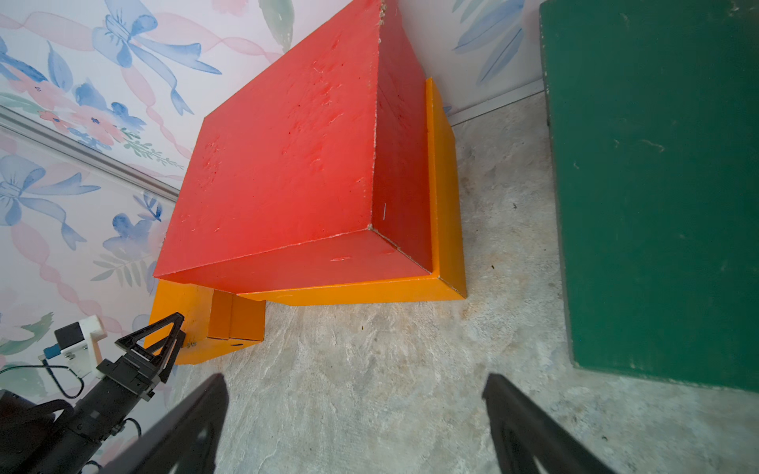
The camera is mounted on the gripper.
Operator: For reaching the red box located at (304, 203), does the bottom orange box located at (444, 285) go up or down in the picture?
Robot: up
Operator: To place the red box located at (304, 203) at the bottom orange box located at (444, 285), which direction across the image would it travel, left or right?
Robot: right
